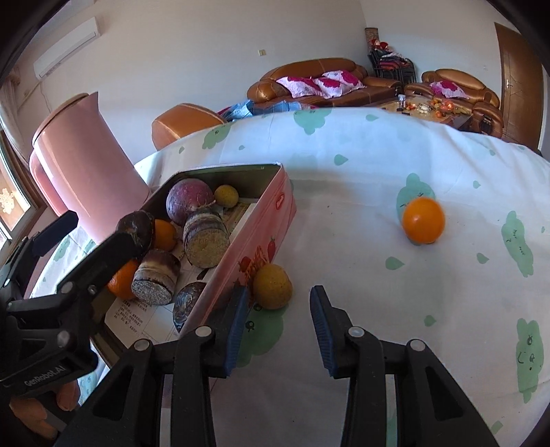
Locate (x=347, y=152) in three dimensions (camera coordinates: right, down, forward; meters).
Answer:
(0.068, -0.083, 0.189)

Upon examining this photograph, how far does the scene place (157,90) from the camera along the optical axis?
1.557 m

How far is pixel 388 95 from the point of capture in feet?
6.879

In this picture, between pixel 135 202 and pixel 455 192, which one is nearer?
pixel 455 192

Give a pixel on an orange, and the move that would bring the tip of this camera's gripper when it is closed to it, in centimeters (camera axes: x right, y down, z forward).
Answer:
(424, 220), offset (10.5, -4.8, -0.3)

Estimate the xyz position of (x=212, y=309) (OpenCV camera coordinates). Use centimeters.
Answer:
(-3.4, 3.9, 10.4)

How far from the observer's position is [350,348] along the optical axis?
6.6 centimetres

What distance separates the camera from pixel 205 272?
172 millimetres

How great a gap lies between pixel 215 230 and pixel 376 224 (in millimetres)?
130

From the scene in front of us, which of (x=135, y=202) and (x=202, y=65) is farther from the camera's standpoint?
(x=202, y=65)

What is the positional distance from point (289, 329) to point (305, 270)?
45 mm

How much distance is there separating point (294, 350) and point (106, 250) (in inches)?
4.70

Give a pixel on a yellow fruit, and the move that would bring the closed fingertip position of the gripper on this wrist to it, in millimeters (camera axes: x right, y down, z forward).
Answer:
(272, 285), offset (-4, -7, -3)

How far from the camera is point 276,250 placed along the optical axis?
168 millimetres

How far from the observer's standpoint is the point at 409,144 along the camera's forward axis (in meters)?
0.159

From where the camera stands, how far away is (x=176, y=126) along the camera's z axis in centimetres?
100.6

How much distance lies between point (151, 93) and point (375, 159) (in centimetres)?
243.3

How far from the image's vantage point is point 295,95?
1.778m

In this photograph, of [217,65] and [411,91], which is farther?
[411,91]
